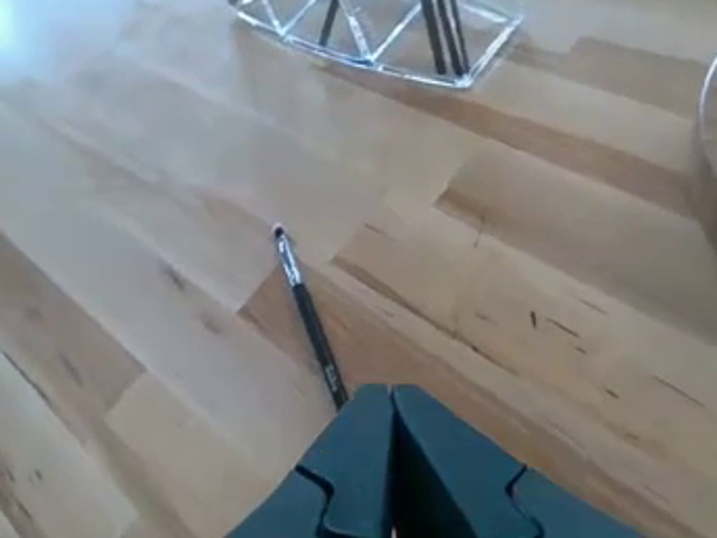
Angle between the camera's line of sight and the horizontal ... 54 degrees
